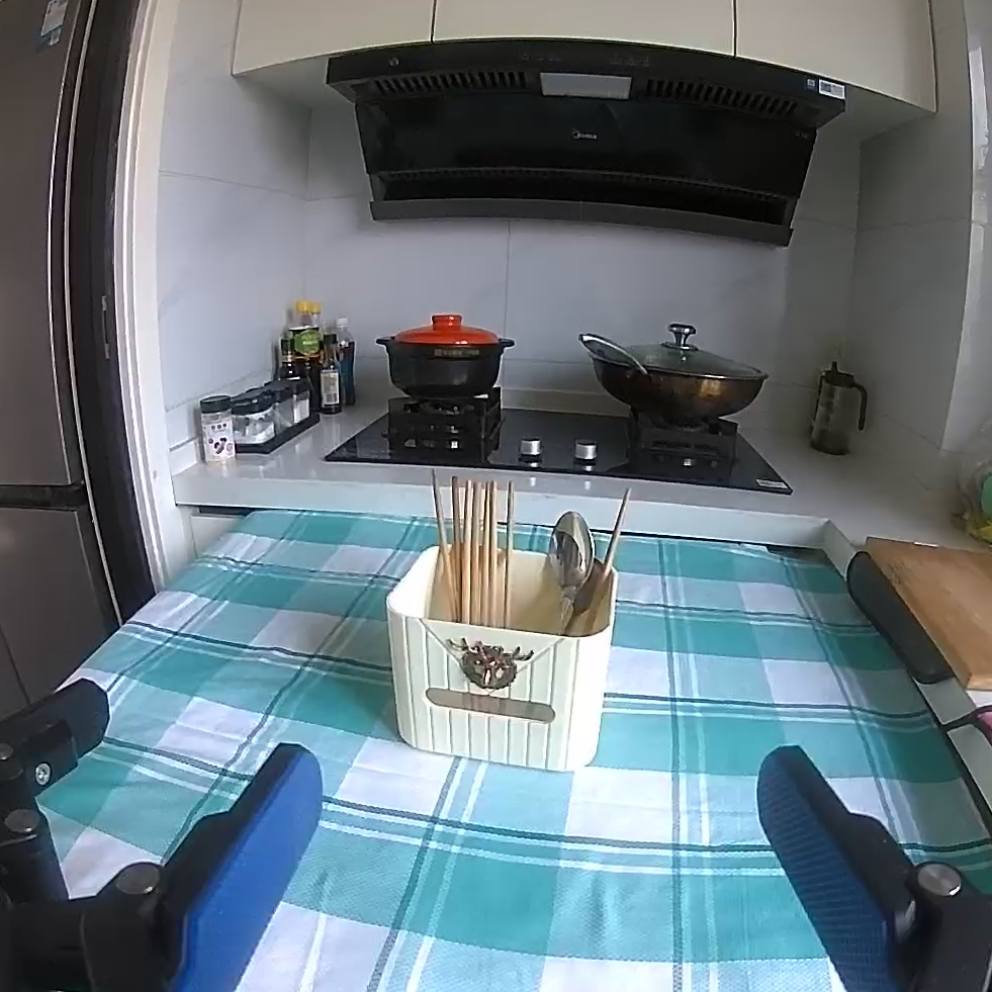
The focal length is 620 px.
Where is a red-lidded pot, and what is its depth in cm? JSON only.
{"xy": [438, 361], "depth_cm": 103.8}
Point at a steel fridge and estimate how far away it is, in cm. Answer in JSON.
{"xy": [17, 503], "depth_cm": 88.3}
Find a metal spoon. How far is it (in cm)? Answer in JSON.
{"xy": [573, 539], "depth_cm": 50.4}
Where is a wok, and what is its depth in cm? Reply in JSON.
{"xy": [680, 384], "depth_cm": 96.5}
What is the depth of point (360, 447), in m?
1.035
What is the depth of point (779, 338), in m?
1.271
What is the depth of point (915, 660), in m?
0.550
